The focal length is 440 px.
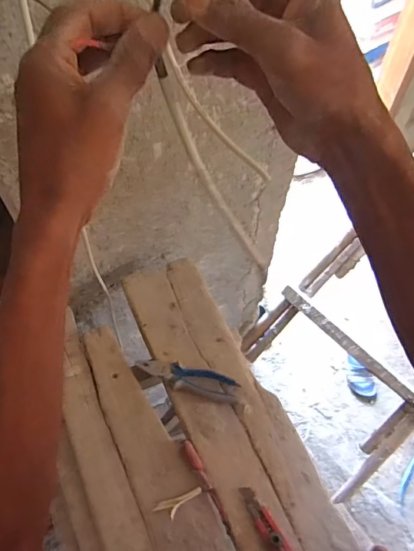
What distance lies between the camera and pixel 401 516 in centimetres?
164.8

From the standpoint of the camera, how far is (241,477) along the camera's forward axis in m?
0.698

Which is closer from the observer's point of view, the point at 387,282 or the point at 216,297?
the point at 387,282

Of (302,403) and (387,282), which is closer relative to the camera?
(387,282)

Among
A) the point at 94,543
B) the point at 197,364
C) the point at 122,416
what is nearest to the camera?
the point at 94,543

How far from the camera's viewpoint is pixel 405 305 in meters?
0.339

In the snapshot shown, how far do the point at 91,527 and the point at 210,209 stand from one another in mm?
707

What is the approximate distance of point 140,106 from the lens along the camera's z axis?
73.0 centimetres

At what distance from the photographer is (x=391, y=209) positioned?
300 millimetres

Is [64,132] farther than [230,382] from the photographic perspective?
No

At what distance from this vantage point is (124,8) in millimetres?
273

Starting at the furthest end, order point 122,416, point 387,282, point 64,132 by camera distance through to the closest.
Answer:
point 122,416 > point 387,282 > point 64,132

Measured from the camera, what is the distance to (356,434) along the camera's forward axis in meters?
1.861

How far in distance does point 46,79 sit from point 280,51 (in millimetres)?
129

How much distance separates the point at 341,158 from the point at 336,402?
1.838 metres

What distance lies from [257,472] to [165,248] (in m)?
0.555

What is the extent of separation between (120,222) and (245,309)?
0.882 metres

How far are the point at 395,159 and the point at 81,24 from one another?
0.200 meters

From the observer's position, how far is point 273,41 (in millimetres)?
254

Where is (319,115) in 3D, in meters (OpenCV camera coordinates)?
(0.065, -0.092, 0.271)

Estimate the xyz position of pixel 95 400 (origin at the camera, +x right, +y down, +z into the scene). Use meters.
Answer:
(-0.200, 0.228, 0.755)

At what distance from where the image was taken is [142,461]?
0.699 m

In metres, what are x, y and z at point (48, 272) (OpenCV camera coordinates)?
(-0.095, 0.000, 0.259)
